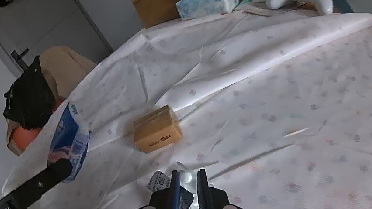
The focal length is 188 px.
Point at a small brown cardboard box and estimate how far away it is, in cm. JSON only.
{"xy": [157, 133], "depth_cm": 18.2}
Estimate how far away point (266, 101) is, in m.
0.182
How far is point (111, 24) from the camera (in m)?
1.339
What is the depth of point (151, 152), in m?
0.201
